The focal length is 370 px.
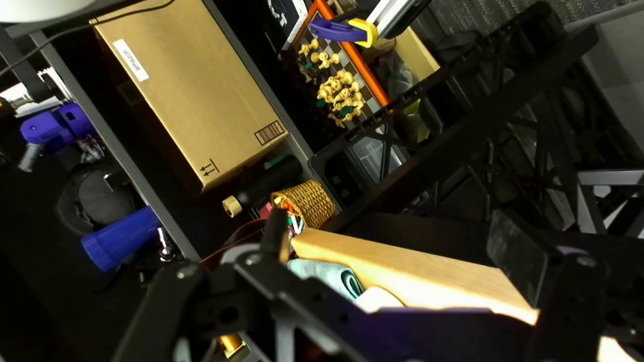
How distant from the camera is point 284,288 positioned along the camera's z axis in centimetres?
9.4

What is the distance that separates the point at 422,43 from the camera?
3.720 ft

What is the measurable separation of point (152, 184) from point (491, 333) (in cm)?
91.6

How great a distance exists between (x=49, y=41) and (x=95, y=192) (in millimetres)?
329

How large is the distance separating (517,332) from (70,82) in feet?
3.208

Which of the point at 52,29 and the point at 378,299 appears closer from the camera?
the point at 378,299

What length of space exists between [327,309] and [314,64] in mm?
1148

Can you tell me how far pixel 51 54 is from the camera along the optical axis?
81.2cm

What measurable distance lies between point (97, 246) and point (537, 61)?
1076 millimetres

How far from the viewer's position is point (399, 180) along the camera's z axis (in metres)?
0.613

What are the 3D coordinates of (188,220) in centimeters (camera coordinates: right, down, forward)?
(-33.0, 9.7, 90.9)

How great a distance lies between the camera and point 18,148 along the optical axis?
853 millimetres

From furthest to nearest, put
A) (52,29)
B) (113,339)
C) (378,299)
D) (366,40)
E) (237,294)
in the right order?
1. (113,339)
2. (52,29)
3. (366,40)
4. (378,299)
5. (237,294)

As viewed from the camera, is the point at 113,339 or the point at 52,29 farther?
the point at 113,339

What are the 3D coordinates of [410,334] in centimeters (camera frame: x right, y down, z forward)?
(2.0, 3.5, 8.4)

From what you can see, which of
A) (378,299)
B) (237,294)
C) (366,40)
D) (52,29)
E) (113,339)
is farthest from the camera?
(113,339)

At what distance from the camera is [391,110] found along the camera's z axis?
0.924 m

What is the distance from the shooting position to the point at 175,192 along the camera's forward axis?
37.54 inches

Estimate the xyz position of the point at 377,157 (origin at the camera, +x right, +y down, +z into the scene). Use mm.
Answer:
(140, -62, 945)

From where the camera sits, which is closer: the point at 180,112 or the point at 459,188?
the point at 180,112

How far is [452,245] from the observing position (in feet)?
1.166

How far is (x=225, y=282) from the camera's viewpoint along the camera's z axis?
110 mm

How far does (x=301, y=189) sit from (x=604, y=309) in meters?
0.897
